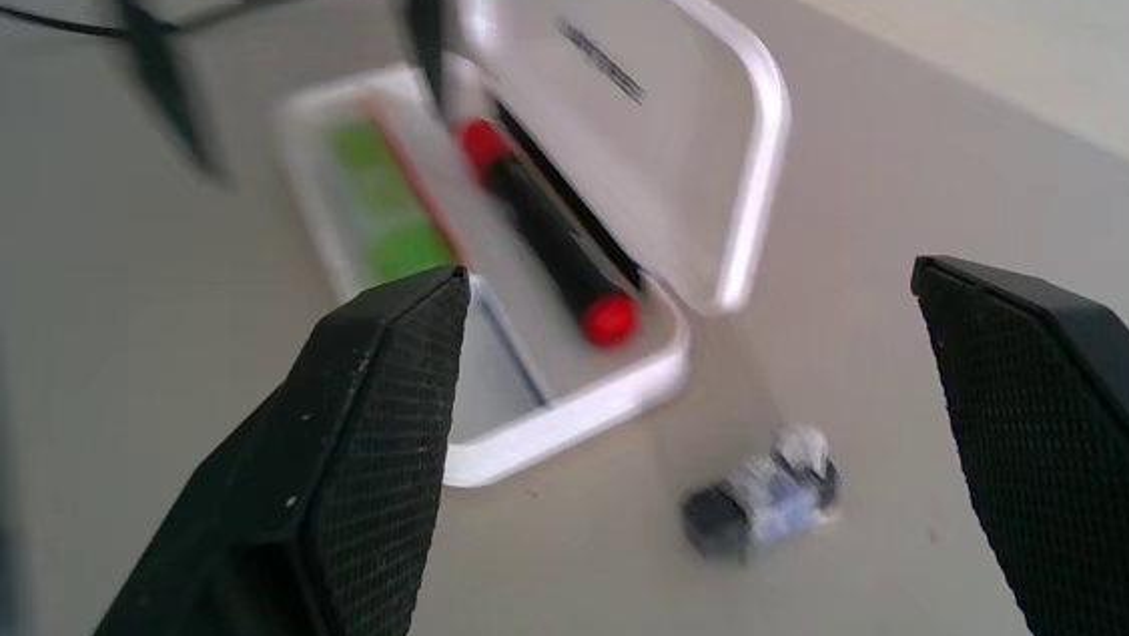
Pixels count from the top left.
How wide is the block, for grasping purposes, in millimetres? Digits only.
21
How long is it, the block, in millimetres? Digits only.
40
